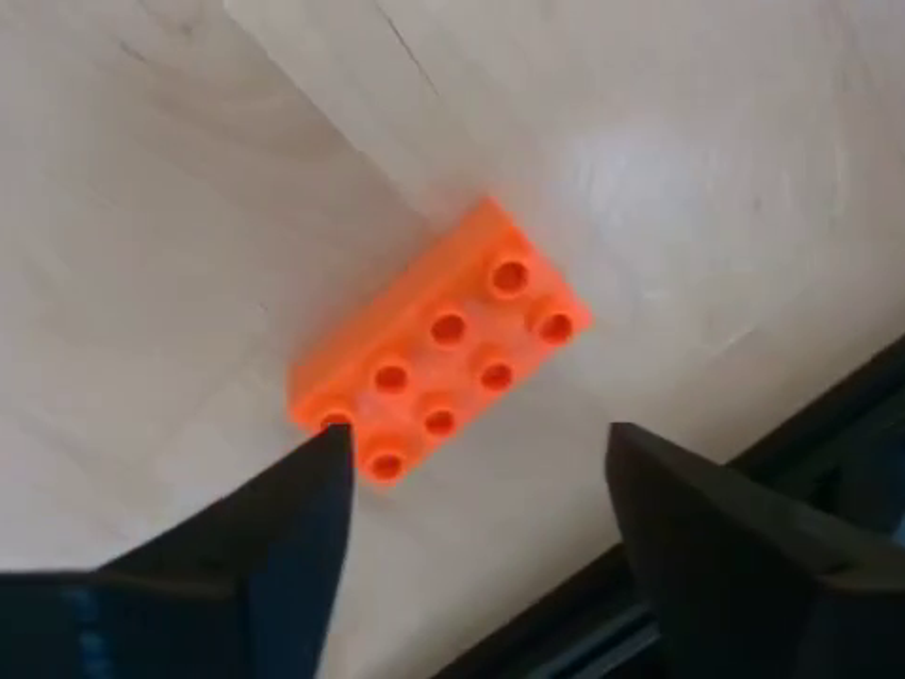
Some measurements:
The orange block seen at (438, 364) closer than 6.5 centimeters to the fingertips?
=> Yes
